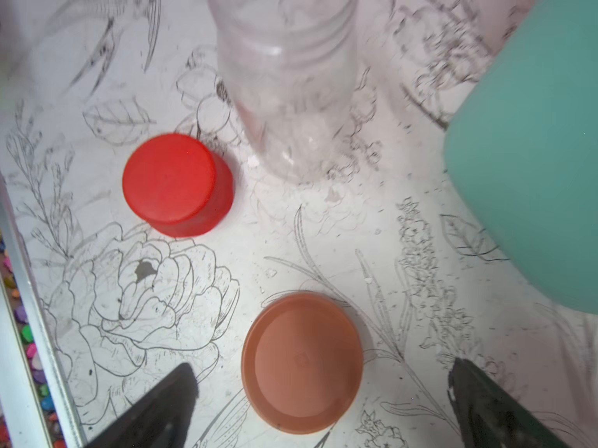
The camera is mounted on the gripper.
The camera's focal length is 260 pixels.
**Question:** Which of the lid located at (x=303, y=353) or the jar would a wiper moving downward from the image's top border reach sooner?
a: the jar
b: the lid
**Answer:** a

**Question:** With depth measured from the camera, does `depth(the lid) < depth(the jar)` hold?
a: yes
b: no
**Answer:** b

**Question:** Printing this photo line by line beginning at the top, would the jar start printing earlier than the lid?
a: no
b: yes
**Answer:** b

